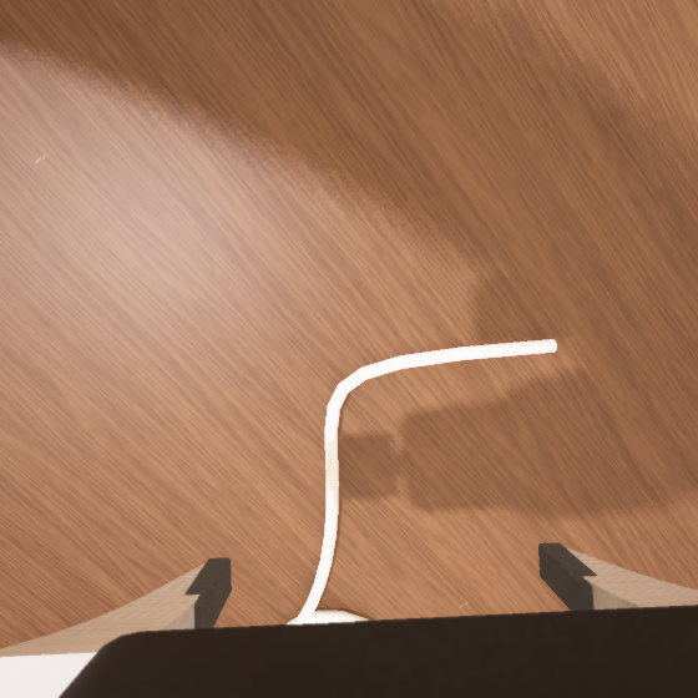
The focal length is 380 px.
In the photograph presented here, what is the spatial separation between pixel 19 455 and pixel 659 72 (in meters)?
0.355

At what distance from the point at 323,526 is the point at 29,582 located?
0.165 metres

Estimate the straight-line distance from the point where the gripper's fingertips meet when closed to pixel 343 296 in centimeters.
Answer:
11.5

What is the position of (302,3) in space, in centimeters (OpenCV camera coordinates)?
(-1.9, -14.4, 15.9)

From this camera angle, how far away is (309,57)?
163mm

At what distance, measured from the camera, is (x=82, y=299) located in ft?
0.593

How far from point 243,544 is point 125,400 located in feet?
0.328

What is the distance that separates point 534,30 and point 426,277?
0.369 ft

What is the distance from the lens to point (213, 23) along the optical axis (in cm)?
15.9

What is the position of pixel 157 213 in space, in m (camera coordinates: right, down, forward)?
(-0.087, -0.062, 0.174)

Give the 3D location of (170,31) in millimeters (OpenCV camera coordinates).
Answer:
(-75, -132, 160)

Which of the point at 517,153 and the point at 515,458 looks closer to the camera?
the point at 517,153

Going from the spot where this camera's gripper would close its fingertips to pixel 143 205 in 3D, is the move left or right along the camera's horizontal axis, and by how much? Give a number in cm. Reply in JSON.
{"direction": "left", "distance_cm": 10.4}

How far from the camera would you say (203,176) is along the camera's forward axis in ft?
0.563

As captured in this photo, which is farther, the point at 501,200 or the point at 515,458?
the point at 515,458

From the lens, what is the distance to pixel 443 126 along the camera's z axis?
171mm

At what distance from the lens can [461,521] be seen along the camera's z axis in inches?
8.40

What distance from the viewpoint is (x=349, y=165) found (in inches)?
6.81

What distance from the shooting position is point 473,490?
0.210 meters

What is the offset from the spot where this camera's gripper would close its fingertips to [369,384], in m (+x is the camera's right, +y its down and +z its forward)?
(-0.001, -0.051, 0.074)

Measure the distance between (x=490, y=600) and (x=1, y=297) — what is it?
304mm

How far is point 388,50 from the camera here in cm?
16.4

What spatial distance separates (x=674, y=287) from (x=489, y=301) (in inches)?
3.68

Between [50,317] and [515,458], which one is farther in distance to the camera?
[515,458]
